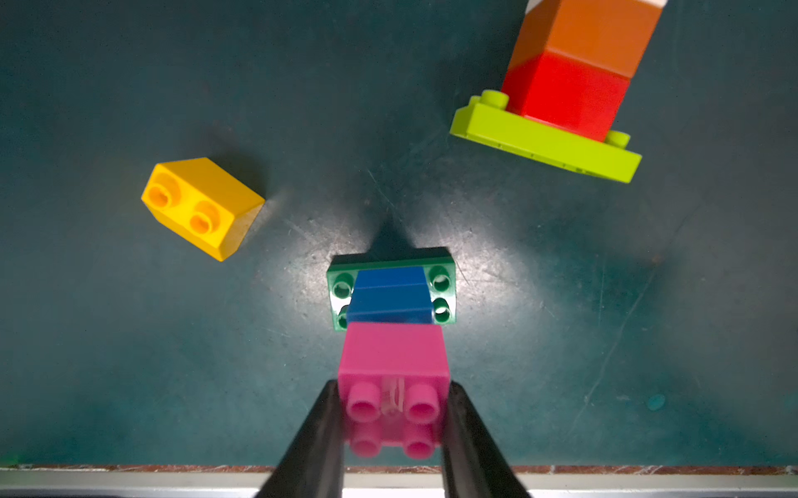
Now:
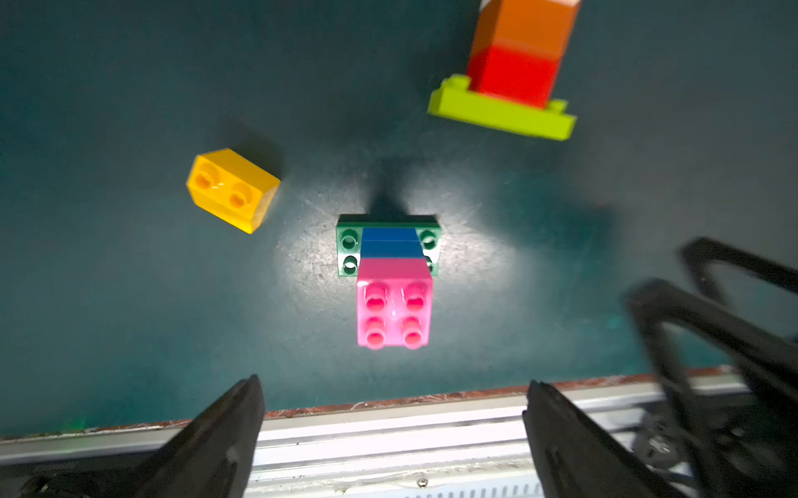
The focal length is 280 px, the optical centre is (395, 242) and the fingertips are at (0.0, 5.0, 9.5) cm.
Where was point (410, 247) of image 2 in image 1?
[416, 297]
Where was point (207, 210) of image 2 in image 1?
[172, 230]
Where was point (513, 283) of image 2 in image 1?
[537, 345]
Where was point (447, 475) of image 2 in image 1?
out of view
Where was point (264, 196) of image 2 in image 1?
[239, 219]
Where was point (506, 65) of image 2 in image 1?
[557, 84]
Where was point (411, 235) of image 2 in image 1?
[418, 276]
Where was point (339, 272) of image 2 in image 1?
[328, 315]
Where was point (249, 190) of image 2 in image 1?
[216, 212]
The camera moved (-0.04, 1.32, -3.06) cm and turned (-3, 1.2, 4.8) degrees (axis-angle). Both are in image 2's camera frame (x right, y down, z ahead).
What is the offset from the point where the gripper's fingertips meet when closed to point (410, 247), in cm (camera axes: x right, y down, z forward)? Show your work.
Same point in image 1: (416, 297)
Lens distortion: small
With the camera's turn undone = (416, 297) rotated by (3, -1.2, -4.8) degrees = (414, 280)
Disparity in y = 280 - 247 = 33 px
Pixels from centre = 280 - 242 = 38 px
Depth = (focal length × move down - pixels from centre × move ahead) / disparity = (280 × 1.32 - 38 × (-3.06)) / 33 = (369.6 - (-116.28)) / 33 = 485.88 / 33 = 14.7 cm
Right of the camera = (x - centre x) × depth / focal length = (410 - 395) × 14.7 / 280 = 0.8 cm
Down from the camera = (y - centre y) × depth / focal length = (247 - 242) × 14.7 / 280 = 0.3 cm
From the fingertips = (right, down, depth) - fingertips = (0.8, 0.3, 14.7) - (0.0, 5.0, 9.5) = (0.8, -4.7, 5.2) cm
Between the fingers? no
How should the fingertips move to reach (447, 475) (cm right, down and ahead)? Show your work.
Same point in image 1: out of view, so can't triangulate
Depth by eye ≈ 25.7 cm
Right of the camera ≈ 4.8 cm
Down from the camera ≈ 20.2 cm
From the fingertips = (right, down, depth) - fingertips = (4.8, 20.2, 25.7) - (0.0, 5.0, 9.5) = (4.8, 15.2, 16.2) cm
Between the fingers? no
